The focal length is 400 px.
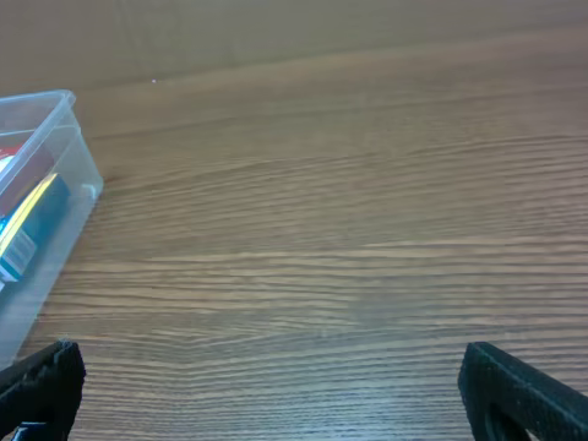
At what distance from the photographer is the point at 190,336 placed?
0.27 m

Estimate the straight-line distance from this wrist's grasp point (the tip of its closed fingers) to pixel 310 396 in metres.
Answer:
0.15

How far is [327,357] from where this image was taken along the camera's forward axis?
0.25m

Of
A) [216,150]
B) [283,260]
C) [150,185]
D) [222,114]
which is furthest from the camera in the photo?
[222,114]

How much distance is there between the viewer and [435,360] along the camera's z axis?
0.781ft

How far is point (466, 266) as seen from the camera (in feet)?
0.93

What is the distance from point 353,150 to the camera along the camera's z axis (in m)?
0.40

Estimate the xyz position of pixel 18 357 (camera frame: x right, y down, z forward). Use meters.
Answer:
(-0.195, 0.097, 0.266)

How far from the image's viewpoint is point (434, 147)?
388mm

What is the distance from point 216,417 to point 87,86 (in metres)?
0.58

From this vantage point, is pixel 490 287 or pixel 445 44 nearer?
pixel 490 287

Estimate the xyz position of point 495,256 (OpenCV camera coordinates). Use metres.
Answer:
(0.140, 0.025, 0.288)

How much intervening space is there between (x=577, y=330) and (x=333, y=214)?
176 millimetres

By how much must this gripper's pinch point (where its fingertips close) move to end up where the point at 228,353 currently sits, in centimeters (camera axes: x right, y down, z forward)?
(-3.6, 5.1, 15.9)

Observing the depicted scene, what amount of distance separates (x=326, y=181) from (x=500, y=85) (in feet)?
0.81

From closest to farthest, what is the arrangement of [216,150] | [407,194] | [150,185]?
[407,194] → [150,185] → [216,150]

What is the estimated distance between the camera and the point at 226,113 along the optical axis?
0.49 m

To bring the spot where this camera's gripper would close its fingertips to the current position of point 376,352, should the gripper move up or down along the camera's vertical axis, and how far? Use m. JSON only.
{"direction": "down", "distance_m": 0.045}

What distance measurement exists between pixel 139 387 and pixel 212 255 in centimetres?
11.2

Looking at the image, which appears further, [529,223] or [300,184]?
[300,184]

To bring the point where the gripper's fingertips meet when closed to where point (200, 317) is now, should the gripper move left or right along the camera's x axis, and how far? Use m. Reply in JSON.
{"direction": "left", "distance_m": 0.059}

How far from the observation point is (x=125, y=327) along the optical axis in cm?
27.5

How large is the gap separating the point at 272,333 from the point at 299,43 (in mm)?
455

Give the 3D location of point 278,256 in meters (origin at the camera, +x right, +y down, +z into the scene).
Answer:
(-0.013, 0.028, 0.309)

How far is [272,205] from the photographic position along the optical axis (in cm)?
35.3

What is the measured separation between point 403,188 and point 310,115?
0.525 feet

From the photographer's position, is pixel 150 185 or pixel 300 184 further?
pixel 150 185
